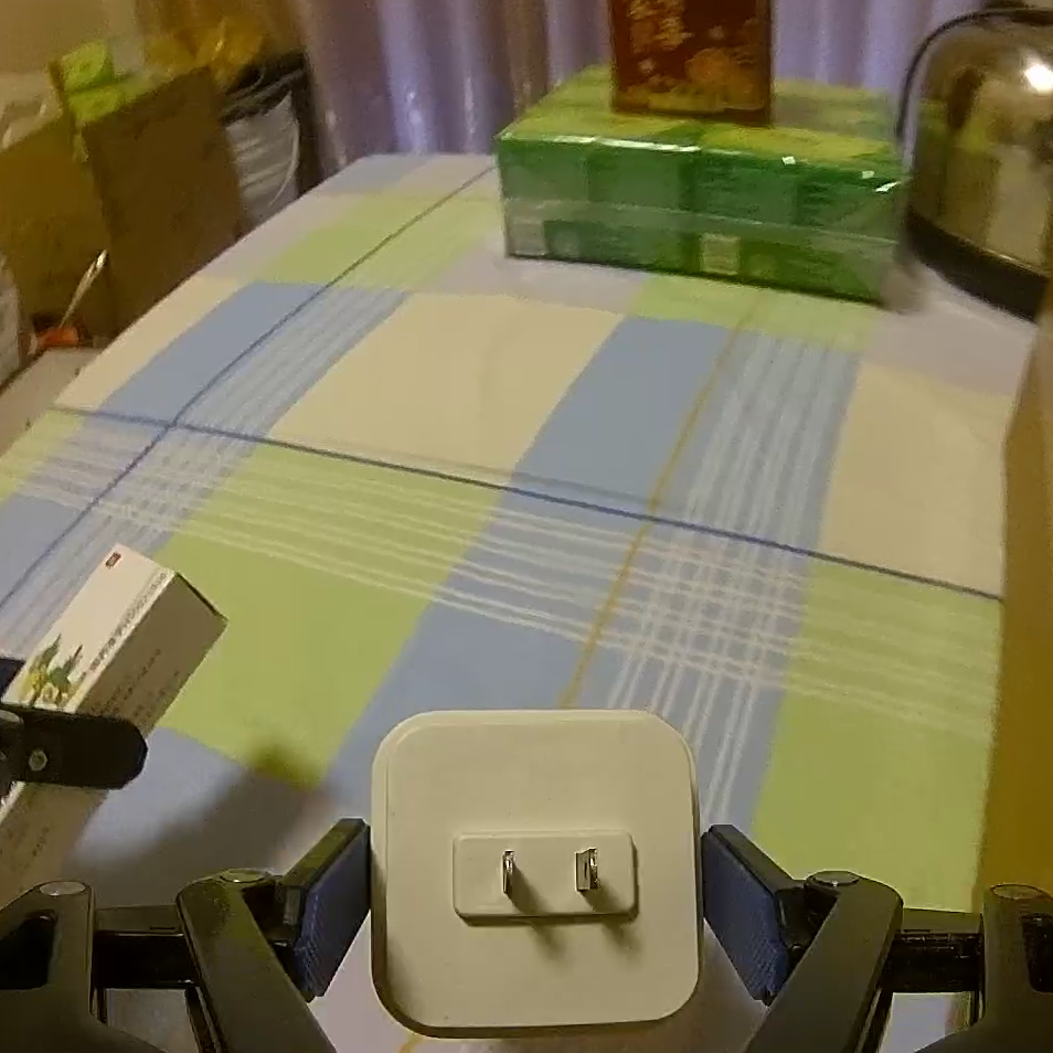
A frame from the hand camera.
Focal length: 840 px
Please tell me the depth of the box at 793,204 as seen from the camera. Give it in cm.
44.0cm

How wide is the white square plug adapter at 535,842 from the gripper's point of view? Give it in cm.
5.4cm

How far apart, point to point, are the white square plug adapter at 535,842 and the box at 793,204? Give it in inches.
18.1in

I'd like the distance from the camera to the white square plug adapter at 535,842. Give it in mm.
133mm

